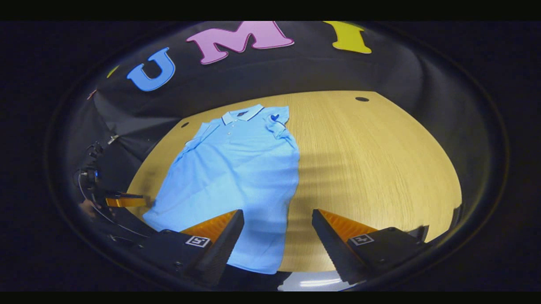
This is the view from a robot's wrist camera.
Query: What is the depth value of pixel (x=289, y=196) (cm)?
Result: 21.6 cm
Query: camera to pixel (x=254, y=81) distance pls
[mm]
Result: 537 mm
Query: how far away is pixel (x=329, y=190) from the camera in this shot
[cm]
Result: 20.4 cm
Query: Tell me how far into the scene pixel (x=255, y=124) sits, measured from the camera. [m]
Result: 0.428 m
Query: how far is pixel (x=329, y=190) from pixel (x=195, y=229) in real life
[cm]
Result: 20.7 cm
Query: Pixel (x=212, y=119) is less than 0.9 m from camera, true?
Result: yes
